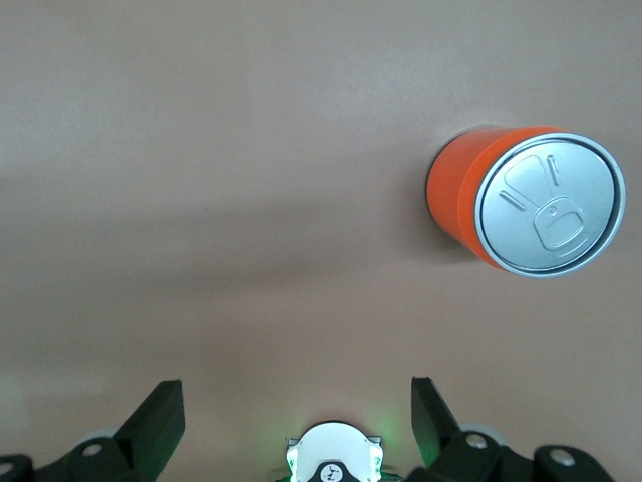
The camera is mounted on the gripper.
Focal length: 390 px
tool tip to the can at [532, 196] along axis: 26.5 centimetres
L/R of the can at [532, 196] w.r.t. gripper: right
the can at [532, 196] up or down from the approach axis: up
